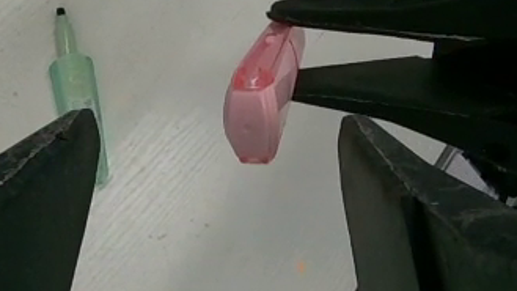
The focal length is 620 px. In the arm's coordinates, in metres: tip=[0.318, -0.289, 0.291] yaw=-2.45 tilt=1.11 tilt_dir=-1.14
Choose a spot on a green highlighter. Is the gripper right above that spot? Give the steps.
Green highlighter: pixel (73, 74)
Where the gripper would land: (36, 146)
Error right in the image ≈ 0.017 m
Error up in the image ≈ 0.044 m
Image right, in the arm's axes = (cos(yaw), sin(yaw)) = (cos(-2.45), sin(-2.45)) = (-0.770, -0.638)
Image up, in the arm's axes = (-sin(yaw), cos(yaw)) = (0.638, -0.770)
Move = error right × image right + error up × image up = 0.017 × (-0.770, -0.638) + 0.044 × (0.638, -0.770) = (0.015, -0.045) m
Goal = tip + move = (0.318, -0.289) + (0.015, -0.045) = (0.333, -0.334) m
Length of the move = √(0.015² + (-0.045)²) = 0.047 m
Lined up (within 0.02 m)? 0.047 ≥ 0.02, so no
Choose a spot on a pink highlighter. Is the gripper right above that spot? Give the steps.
Pink highlighter: pixel (261, 87)
Where the gripper would land: (36, 146)
Error right in the image ≈ 0.014 m
Error up in the image ≈ 0.011 m
Image right, in the arm's axes = (cos(yaw), sin(yaw)) = (cos(-2.45), sin(-2.45)) = (-0.770, -0.638)
Image up, in the arm's axes = (-sin(yaw), cos(yaw)) = (0.638, -0.770)
Move = error right × image right + error up × image up = 0.014 × (-0.770, -0.638) + 0.011 × (0.638, -0.770) = (-0.004, -0.017) m
Goal = tip + move = (0.318, -0.289) + (-0.004, -0.017) = (0.314, -0.306) m
Length of the move = √((-0.004)² + (-0.017)²) = 0.017 m
Lined up (within 0.02 m)? 0.017 < 0.02, so yes
